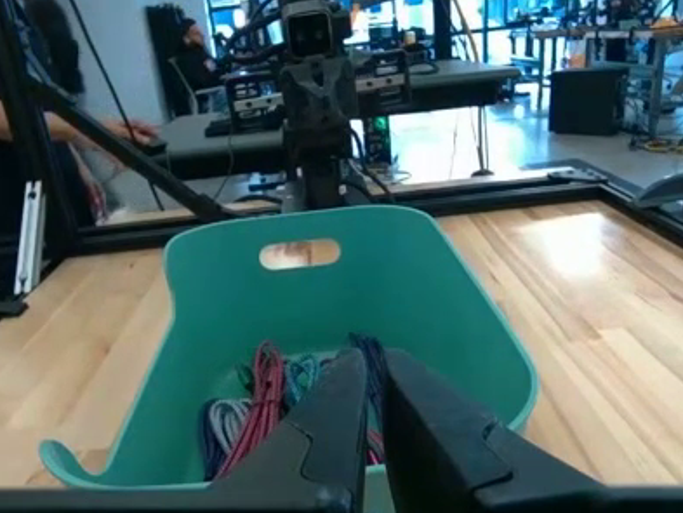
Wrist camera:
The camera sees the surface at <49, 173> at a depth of 693 millimeters.
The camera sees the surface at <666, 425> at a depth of 349 millimeters.
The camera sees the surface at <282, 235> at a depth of 415 millimeters.
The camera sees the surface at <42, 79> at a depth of 670 millimeters.
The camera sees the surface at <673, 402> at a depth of 367 millimeters.
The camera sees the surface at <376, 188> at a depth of 832 millimeters.
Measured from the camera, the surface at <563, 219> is 705 millimeters away.
